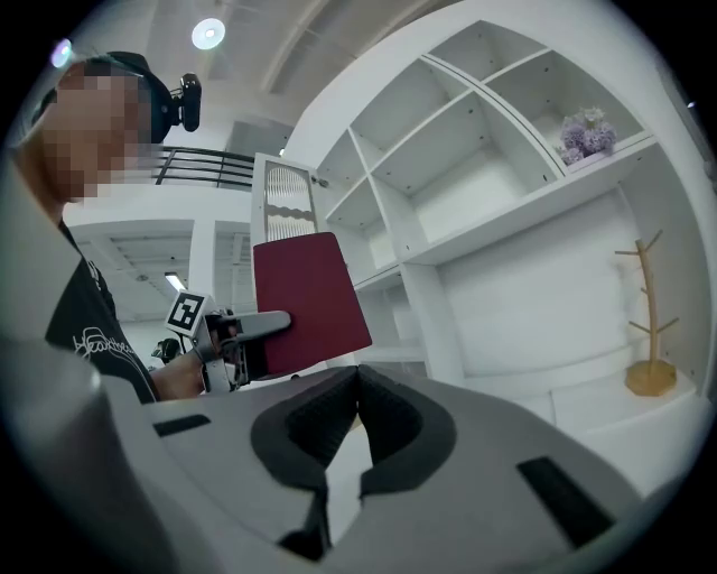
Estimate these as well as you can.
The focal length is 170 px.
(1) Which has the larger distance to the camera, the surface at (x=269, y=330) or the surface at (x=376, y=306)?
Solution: The surface at (x=376, y=306).
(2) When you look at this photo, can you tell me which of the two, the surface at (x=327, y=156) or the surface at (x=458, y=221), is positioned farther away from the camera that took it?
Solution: The surface at (x=327, y=156).
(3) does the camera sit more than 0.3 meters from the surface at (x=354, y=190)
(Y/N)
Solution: Y.
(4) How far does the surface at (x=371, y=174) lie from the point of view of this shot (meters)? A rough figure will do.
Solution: Approximately 0.49 meters.
